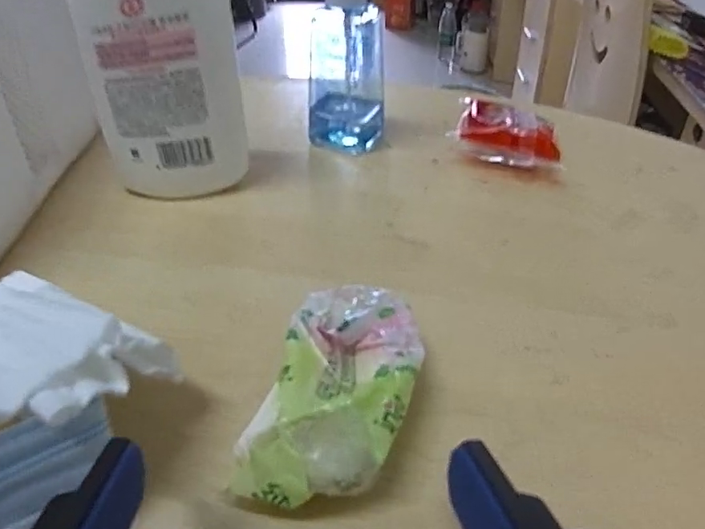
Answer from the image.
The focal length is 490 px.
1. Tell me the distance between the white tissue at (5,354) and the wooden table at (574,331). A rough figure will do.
~21 cm.
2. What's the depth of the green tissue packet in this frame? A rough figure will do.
~14 cm.
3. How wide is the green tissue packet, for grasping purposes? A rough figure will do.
~4 cm.
